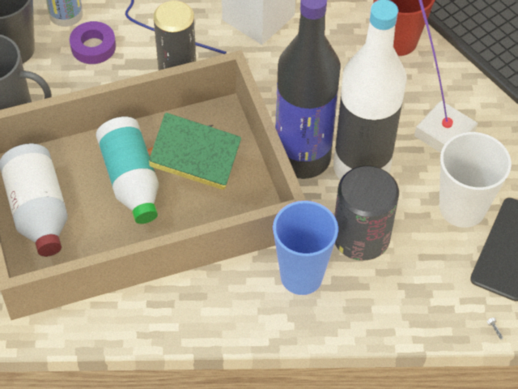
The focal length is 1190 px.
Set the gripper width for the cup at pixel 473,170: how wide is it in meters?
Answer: 0.08
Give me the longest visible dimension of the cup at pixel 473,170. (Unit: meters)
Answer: 0.12
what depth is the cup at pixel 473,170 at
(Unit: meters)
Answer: 1.52
